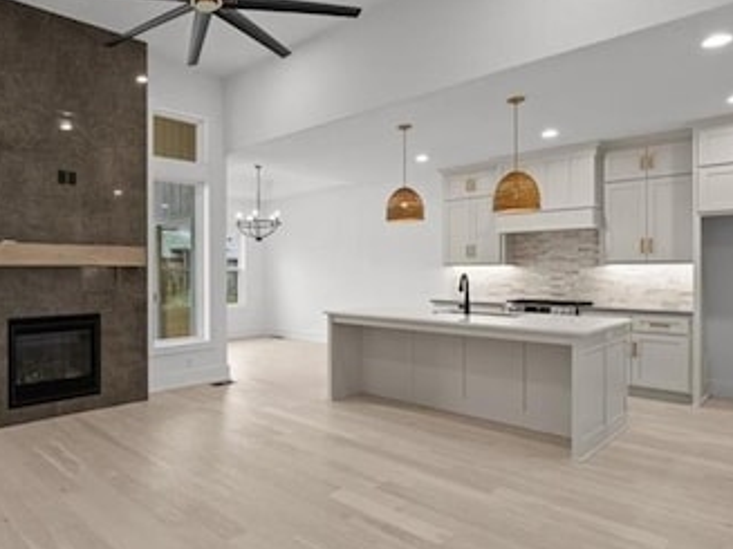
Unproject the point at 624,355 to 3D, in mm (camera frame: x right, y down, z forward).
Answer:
(1987, 654, 5109)

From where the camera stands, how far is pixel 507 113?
5.33 metres

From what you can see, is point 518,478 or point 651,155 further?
point 651,155

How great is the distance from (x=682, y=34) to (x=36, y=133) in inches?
185

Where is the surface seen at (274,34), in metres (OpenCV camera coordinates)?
(-0.92, -2.29, 5.05)

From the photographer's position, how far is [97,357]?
4.75 meters

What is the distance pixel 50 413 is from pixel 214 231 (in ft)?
8.74

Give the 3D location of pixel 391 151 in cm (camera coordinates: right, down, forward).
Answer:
(20, -152, 687)

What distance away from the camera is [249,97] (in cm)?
584

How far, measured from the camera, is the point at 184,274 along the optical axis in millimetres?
5945

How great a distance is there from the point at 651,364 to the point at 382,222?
460 centimetres

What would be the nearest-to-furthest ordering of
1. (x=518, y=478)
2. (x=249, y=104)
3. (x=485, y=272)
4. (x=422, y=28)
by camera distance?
(x=518, y=478), (x=422, y=28), (x=249, y=104), (x=485, y=272)

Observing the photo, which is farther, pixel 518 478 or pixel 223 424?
pixel 223 424

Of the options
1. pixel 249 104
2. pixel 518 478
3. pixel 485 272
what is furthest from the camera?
pixel 485 272

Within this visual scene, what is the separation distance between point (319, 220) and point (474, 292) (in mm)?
3626

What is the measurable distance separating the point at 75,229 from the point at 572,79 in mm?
4258

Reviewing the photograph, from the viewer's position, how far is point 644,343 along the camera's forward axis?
6.42 m

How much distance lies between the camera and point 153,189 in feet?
18.1

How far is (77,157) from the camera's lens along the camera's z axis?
179 inches

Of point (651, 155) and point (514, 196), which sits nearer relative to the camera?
point (514, 196)

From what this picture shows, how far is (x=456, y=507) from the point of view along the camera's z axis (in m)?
3.19

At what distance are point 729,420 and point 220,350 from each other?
4814 millimetres

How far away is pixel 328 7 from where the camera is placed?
118 inches
